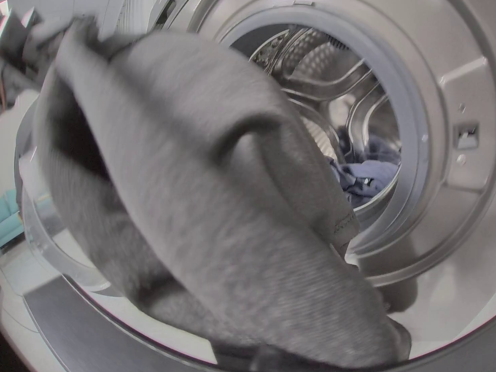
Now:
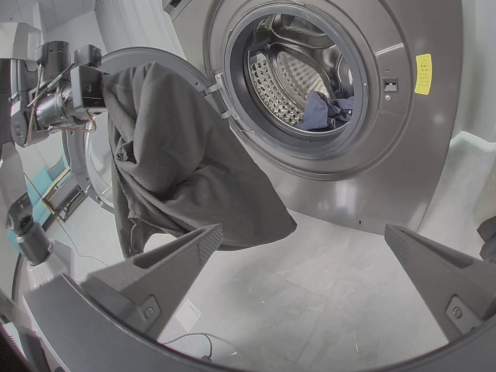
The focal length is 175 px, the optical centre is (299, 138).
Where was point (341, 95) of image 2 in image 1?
[353, 159]
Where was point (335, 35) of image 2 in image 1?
[372, 50]
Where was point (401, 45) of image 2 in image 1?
[483, 61]
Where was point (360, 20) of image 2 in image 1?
[410, 23]
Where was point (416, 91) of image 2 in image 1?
out of view
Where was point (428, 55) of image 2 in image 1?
out of view
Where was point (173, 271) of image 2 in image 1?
on the gripper
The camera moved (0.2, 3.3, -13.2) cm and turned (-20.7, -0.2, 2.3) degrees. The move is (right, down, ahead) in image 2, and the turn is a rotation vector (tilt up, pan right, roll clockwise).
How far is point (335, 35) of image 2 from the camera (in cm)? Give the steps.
Match in image 1: (372, 50)
Lens distortion: too large to triangulate
Depth by eye: about 22.1 cm
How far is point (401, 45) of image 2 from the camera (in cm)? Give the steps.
Match in image 1: (483, 61)
Lens distortion: too large to triangulate
Depth by eye: about 18.9 cm
